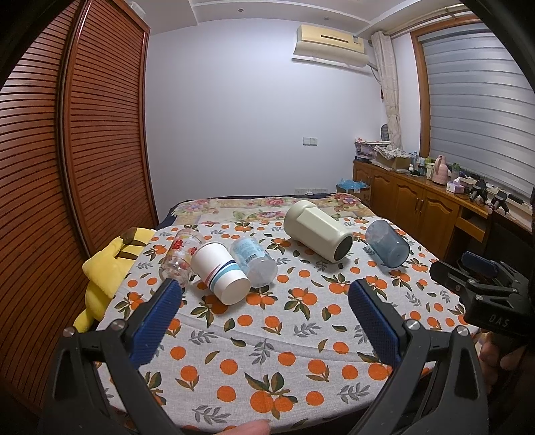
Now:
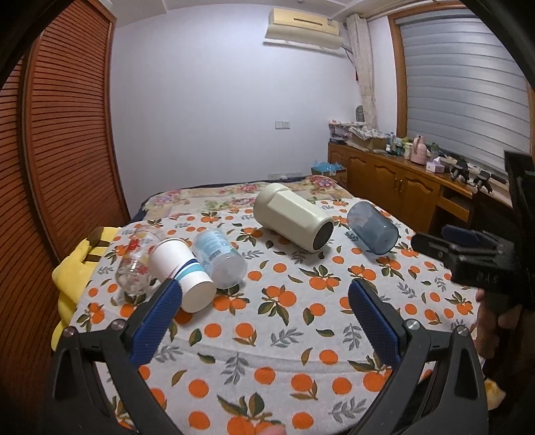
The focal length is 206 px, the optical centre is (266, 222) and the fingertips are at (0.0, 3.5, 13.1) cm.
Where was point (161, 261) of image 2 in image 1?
[204, 260]
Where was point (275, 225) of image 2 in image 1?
[302, 237]
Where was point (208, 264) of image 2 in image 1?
[245, 265]
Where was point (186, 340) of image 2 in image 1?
[221, 327]
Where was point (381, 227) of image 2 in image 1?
[394, 243]
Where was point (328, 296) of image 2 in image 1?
[344, 299]
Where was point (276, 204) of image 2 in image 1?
[304, 219]
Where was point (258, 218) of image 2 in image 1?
[287, 230]
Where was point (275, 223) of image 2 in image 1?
[302, 235]
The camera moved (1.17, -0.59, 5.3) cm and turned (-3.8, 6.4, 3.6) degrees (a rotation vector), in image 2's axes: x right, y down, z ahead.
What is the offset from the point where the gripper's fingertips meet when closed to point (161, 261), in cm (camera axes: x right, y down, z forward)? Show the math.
In image 1: (204, 260)
Lens distortion: too large to triangulate
Depth ~ 23.3 cm
Right of the camera ~ -13.2 cm
Down from the camera ~ 5.0 cm
From the fingertips = (right, down, depth) - fingertips = (-13.2, 5.0, 23.3) - (0.0, 3.5, 13.1) = (-13.2, 1.5, 10.2) cm
Between the fingers? no
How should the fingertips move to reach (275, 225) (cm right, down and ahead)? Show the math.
In image 1: (302, 237)
Lens distortion: small
Corrected for the turn = (302, 237) rotated by (3.8, -6.4, -3.6) degrees = (279, 222)
Parallax in x = 279 - 275 = 4 px, too small to triangulate
Depth ~ 36.0 cm
Right of the camera = (x - centre x) * depth / focal length = (275 - 266) * 36.0 / 206 = 1.6 cm
Down from the camera = (y - centre y) * depth / focal length = (225 - 222) * 36.0 / 206 = 0.5 cm
From the fingertips = (right, down, depth) - fingertips = (1.6, 0.5, 36.0) - (0.0, 3.5, 13.1) = (1.6, -3.0, 22.9) cm
Between the fingers? no
